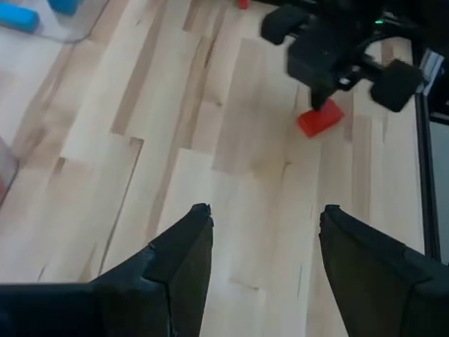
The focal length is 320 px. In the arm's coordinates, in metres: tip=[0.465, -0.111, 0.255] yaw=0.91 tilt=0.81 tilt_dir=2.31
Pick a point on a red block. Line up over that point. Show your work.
Red block: pixel (317, 121)
Spot straight below the gripper: (207, 284)
Offset right in the image ≈ 0.137 m
Offset up in the image ≈ 0.202 m
Image right, in the arm's axes = (cos(yaw), sin(yaw)) = (cos(0.91), sin(0.91)) = (0.614, 0.790)
Image up, in the arm's axes = (-sin(yaw), cos(yaw)) = (-0.790, 0.614)
Move = offset right * image right + offset up * image up = 0.137 * (0.614, 0.790) + 0.202 * (-0.790, 0.614) = (-0.075, 0.232) m
Goal = tip + move = (0.465, -0.111) + (-0.075, 0.232) = (0.390, 0.121) m
Distance to move = sqrt((-0.075)^2 + 0.232^2) = 0.244 m
Lined up already (within 0.02 m)? 0.244 >= 0.02, so no
